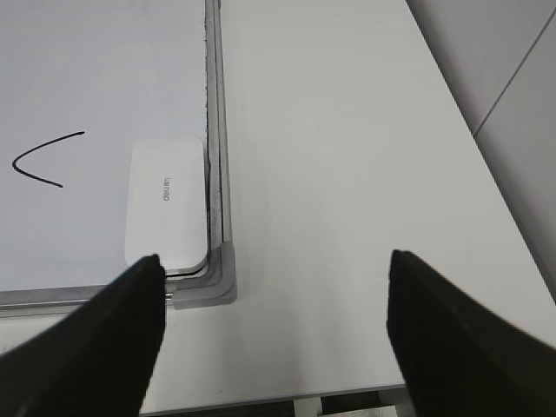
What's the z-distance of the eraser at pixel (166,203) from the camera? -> 334 millimeters
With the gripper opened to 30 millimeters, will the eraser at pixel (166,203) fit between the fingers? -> nope
